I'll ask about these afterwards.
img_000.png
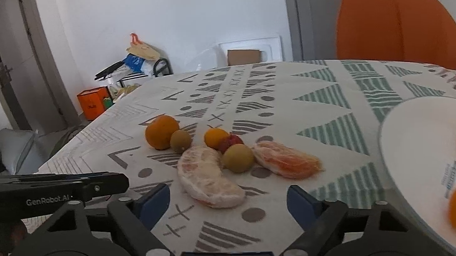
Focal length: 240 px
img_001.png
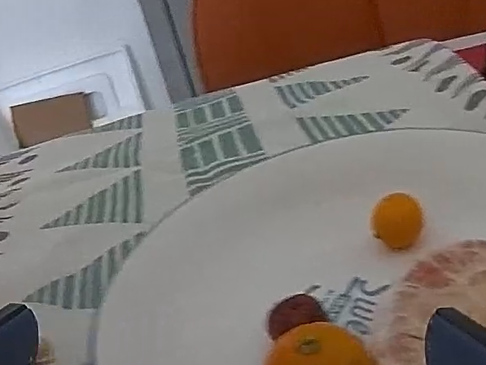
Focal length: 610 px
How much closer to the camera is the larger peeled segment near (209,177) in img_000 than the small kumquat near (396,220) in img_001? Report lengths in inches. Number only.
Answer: 2.3
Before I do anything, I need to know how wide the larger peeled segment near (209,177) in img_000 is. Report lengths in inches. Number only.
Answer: 1.5
